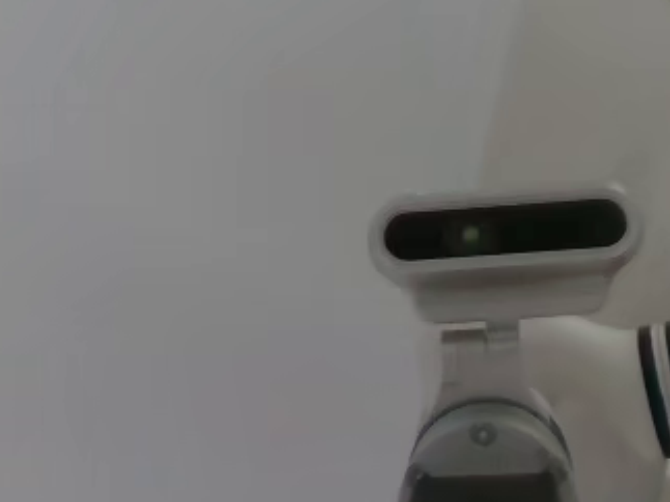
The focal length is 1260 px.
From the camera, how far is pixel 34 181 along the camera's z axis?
872mm

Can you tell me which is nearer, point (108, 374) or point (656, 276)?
point (108, 374)

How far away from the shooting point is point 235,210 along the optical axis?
2.838ft

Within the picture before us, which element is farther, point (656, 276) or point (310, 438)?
point (656, 276)

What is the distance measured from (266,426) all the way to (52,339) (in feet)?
0.515

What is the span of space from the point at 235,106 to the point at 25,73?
0.144 m

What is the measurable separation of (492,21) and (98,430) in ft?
1.268

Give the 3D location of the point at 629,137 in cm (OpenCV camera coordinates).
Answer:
(41.0, -15.7, 173.9)

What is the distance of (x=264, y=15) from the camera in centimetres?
86.1

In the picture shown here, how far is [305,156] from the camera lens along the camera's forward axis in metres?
0.862

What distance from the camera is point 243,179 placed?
864 mm

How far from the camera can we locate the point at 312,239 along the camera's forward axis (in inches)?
33.98

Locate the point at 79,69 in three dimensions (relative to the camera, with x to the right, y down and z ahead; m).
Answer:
(-0.174, -0.124, 0.867)

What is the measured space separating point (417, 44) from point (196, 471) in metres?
0.327

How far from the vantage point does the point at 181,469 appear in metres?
0.868

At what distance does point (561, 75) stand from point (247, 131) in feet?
3.291

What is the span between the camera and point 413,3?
857mm

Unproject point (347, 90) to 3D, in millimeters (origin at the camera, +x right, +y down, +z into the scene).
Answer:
(8, -110, 860)

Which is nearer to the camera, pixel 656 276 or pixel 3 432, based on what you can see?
pixel 3 432

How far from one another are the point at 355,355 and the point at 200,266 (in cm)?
12.2

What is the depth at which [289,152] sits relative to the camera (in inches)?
33.96
